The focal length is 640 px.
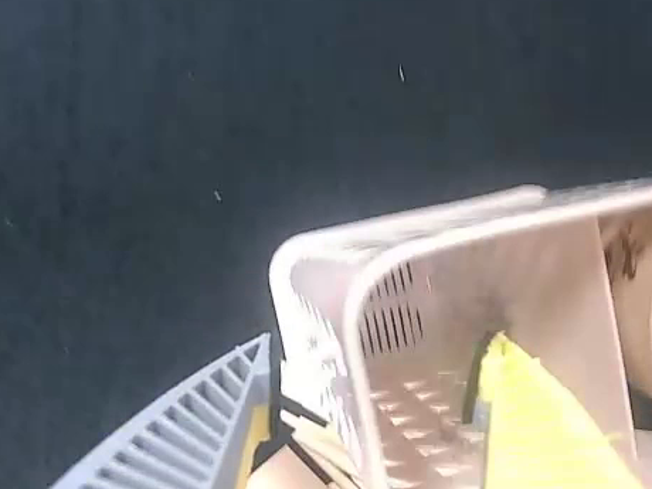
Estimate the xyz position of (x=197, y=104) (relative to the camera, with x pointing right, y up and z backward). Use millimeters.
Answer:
(-62, 68, -314)

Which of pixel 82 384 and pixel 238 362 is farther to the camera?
pixel 82 384

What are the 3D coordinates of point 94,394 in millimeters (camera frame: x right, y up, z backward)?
(-107, -69, -301)

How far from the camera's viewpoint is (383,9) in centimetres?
32.2

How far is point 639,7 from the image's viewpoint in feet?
1.07

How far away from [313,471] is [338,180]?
136mm

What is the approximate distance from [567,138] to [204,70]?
18.2 centimetres

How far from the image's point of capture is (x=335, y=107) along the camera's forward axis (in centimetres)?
31.7

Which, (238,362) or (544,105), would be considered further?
(544,105)

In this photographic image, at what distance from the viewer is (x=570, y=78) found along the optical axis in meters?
0.32

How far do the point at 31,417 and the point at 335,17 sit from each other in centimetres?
23.8

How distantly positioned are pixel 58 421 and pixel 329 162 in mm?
174

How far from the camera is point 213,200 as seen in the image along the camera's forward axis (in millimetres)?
310

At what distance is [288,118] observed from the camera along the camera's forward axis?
1.034 ft

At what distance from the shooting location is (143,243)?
1.008ft

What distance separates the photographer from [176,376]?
0.996 feet

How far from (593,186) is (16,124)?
0.28 m

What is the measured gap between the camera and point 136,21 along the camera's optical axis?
0.32 m

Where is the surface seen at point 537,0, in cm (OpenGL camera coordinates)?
(10.8, 12.4, -32.5)

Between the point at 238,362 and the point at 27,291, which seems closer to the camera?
the point at 238,362

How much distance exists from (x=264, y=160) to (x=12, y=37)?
5.27 inches
